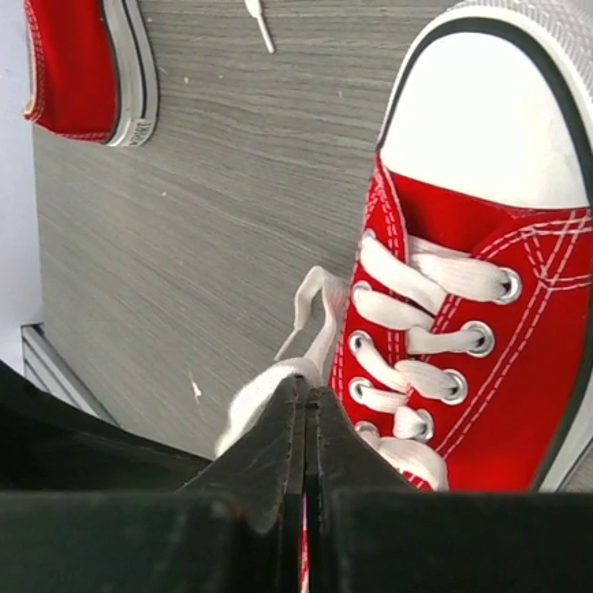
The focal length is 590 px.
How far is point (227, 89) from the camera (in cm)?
30.2
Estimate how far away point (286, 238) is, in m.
0.29
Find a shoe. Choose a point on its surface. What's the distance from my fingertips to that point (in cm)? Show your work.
Where the fingertips would meet: at (306, 396), depth ≈ 14.9 cm
Shoe: at (92, 60), depth ≈ 32.8 cm
Forward = object depth - fingertip depth = 32.8 - 14.9 = 17.9 cm
Right of the fingertips ≈ -12.4 cm
Down from the fingertips ≈ -16.7 cm
Total distance = √(forward² + right² + down²) = √(17.9² + (-12.4)² + (-16.7)²) = 27.4 cm
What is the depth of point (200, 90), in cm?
32.1
